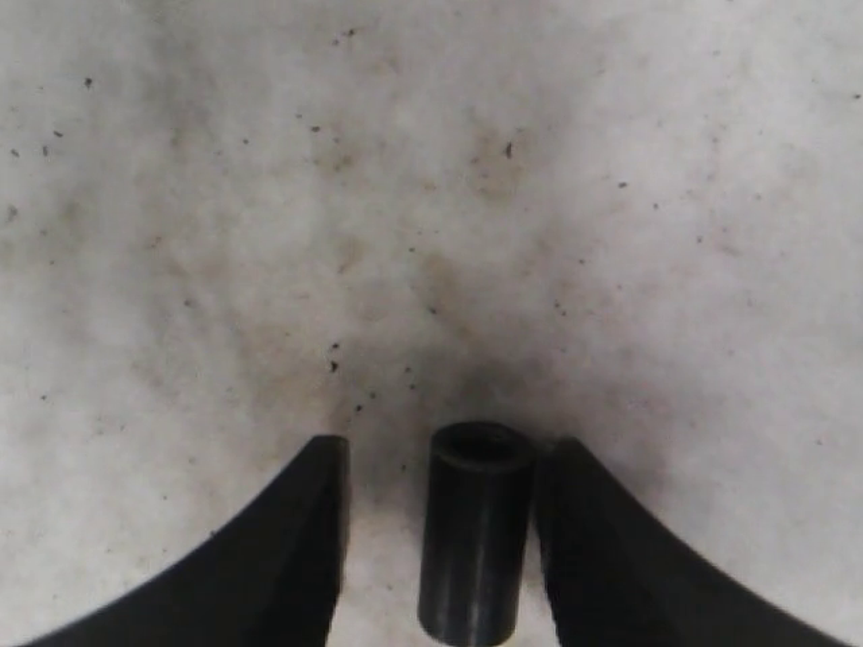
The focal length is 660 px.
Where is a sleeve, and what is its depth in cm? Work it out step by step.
Location: (472, 553)
Edge pixels: (424, 528), (524, 540)
Span in the image = sqrt((524 - 424)**2 + (540 - 528)**2) = 101 px
Physical span ~ 1.7 cm
Depth = focal length * physical span / span in the image = 660 * 1.7 / 101 = 11.1 cm
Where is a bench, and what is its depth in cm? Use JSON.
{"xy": [403, 201], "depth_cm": 11.4}
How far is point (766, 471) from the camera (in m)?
0.115
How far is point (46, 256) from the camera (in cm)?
12.6
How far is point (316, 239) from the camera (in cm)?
11.8
